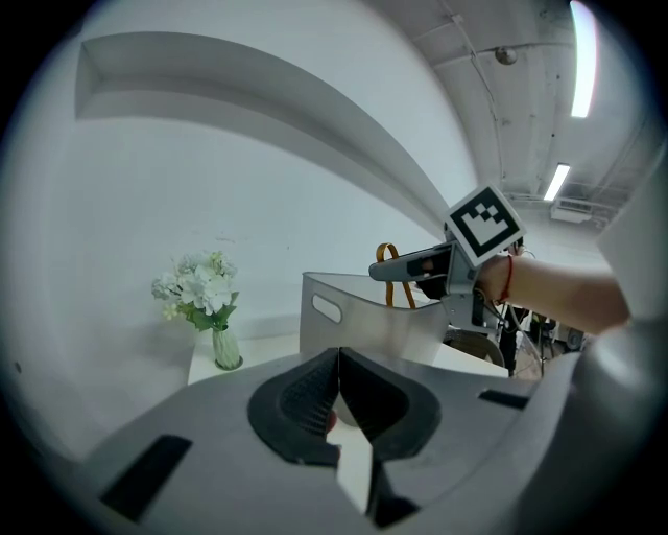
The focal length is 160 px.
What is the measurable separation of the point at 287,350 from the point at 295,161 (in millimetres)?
564

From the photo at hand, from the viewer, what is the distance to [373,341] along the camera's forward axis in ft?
0.606

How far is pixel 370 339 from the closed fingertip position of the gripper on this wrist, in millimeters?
92

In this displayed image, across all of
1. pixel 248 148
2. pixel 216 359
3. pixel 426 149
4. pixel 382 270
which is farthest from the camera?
pixel 426 149

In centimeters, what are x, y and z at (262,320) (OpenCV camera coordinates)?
(-21.8, 15.6, 43.2)

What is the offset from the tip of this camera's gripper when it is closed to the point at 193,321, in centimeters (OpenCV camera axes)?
(-25.6, 4.0, 10.2)

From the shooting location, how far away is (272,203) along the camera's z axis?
0.409 meters

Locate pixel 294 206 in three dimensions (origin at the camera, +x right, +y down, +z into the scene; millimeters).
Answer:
(-123, -187, 449)

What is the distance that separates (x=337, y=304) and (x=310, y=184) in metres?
0.414

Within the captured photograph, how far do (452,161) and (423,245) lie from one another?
744 millimetres

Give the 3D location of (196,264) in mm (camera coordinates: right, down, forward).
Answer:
(-213, -5, 196)

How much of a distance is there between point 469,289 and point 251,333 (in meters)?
0.508

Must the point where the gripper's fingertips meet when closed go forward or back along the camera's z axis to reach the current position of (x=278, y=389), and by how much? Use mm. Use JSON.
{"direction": "back", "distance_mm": 54}

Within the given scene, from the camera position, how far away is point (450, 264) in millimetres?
145

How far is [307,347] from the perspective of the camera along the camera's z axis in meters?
0.294

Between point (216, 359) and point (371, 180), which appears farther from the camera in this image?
point (371, 180)

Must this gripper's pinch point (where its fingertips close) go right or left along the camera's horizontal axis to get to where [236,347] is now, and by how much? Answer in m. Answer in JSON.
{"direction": "left", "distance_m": 0.231}

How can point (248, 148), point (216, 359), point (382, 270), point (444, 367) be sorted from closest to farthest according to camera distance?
point (382, 270), point (216, 359), point (248, 148), point (444, 367)

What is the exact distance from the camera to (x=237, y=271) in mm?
377

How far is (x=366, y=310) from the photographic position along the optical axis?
18.5cm

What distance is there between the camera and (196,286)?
0.174 metres

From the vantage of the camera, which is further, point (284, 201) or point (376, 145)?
point (376, 145)

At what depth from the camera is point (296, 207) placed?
455mm

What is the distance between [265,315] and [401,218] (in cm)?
80.0

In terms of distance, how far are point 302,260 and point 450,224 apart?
0.420 meters

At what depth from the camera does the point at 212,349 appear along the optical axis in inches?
12.53

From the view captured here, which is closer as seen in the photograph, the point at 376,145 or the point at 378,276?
the point at 378,276
